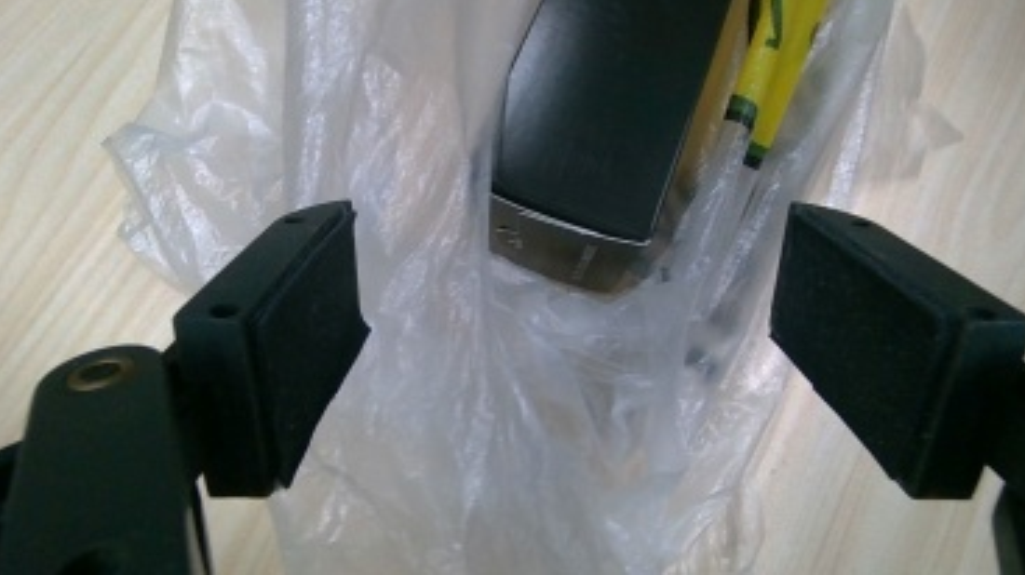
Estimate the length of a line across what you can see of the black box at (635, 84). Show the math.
True size ≈ 5.2 cm
Edge pixels: (523, 46), (710, 110)
Size in the image = √((710 - 523)² + (110 - 46)²) = 198 px
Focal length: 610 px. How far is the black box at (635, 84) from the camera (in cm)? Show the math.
Distance from the camera = focal length × true size / size in the image = 610 × 5.2 / 198 = 16.0 cm
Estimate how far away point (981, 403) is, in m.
0.070
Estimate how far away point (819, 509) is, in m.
0.178
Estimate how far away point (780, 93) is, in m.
0.155
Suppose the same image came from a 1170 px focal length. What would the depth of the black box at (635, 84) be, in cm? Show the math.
Distance from the camera = focal length × true size / size in the image = 1170 × 5.2 / 198 = 30.7 cm
